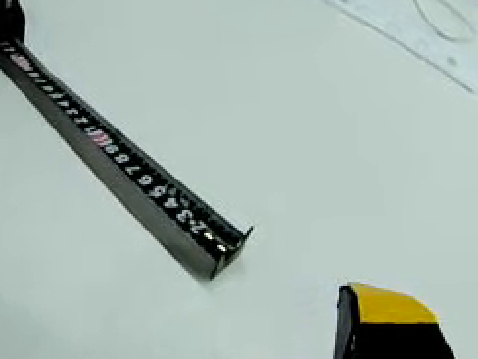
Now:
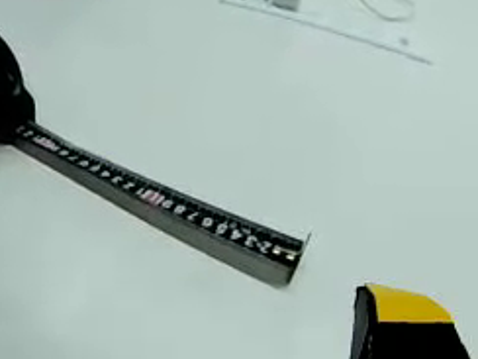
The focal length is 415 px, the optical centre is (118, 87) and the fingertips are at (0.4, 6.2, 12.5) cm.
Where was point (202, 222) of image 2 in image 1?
[140, 179]
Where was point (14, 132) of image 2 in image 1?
out of view
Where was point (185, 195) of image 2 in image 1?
[133, 145]
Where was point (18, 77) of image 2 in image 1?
out of view
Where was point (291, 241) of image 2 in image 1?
[230, 230]
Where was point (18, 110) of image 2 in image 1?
[6, 25]
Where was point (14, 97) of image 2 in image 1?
[4, 10]
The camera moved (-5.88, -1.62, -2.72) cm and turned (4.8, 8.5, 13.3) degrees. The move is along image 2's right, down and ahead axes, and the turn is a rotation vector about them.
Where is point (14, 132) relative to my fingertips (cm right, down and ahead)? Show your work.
In image 1: out of view, so can't triangulate
Depth by eye: about 32.7 cm
Right of the camera: about -8.4 cm
Down from the camera: about 3.7 cm
From the fingertips = (right, down, depth) - fingertips = (-8.4, 3.7, 32.7) - (0.4, 6.2, 12.5) = (-8.8, -2.5, 20.2) cm
Between the fingers? no
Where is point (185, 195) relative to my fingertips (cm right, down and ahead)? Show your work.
In image 1: (133, 145)
Lens distortion: small
With the camera's turn undone = (133, 145) rotated by (-4.8, -8.5, -13.3) degrees = (89, 183)
Parallax in x = 89 - 185 = -96 px
Pixels from centre = 89 - 118 = -29 px
Depth = (focal length * move right - pixels from centre * move ahead) / parallax = (415 * (-5.88) - (-29) * (-2.72)) / (-96) = (-2440.2 - 78.88) / (-96) = -2519.08 / (-96) = 26.2 cm
Right of the camera: about 4.3 cm
Down from the camera: about 7.0 cm
From the fingertips = (right, down, depth) - fingertips = (4.3, 7.0, 26.2) - (0.4, 6.2, 12.5) = (3.9, 0.8, 13.7) cm
Between the fingers? no
